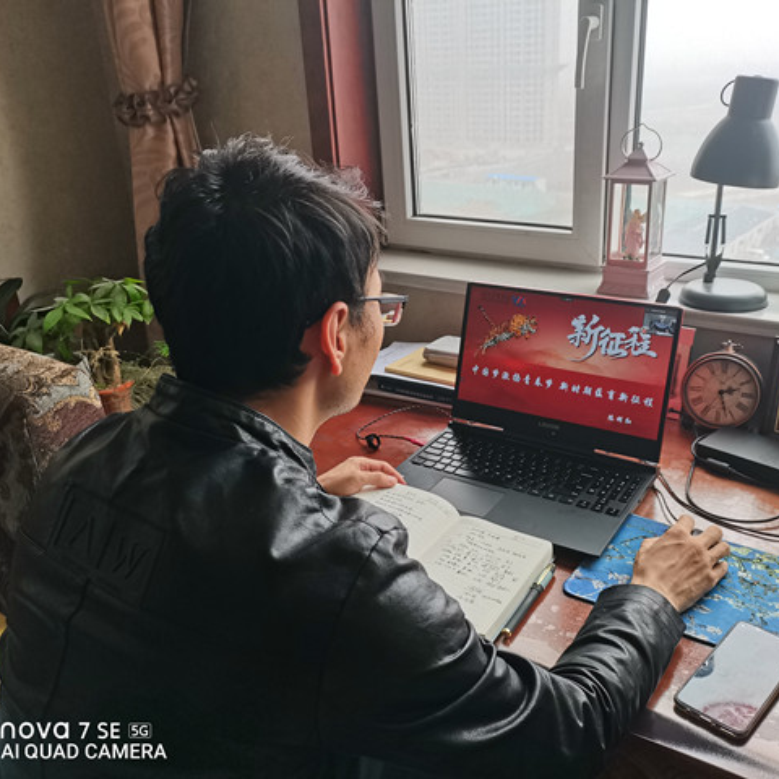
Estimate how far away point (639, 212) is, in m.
1.34
